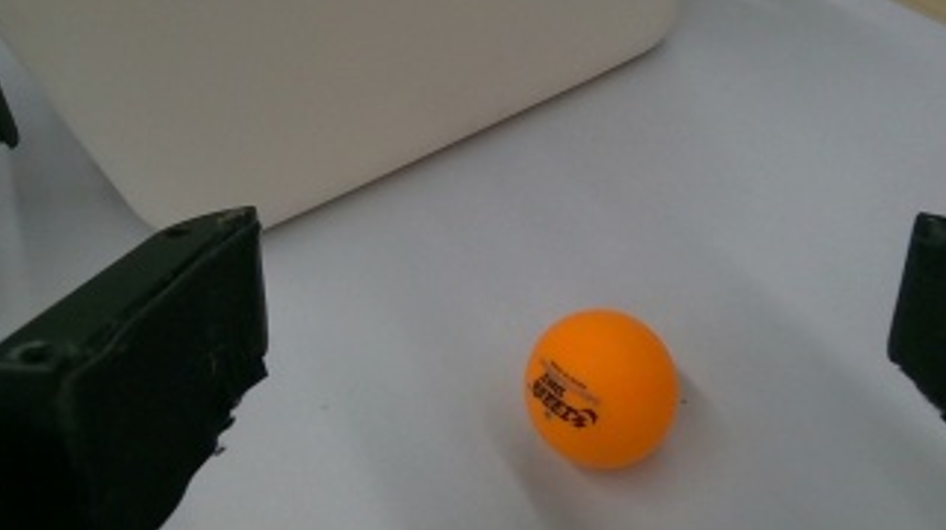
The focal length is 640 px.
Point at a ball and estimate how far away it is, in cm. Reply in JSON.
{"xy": [602, 390], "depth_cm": 15.2}
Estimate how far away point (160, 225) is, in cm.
21.6
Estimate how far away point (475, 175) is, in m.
0.25
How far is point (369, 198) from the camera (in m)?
0.25
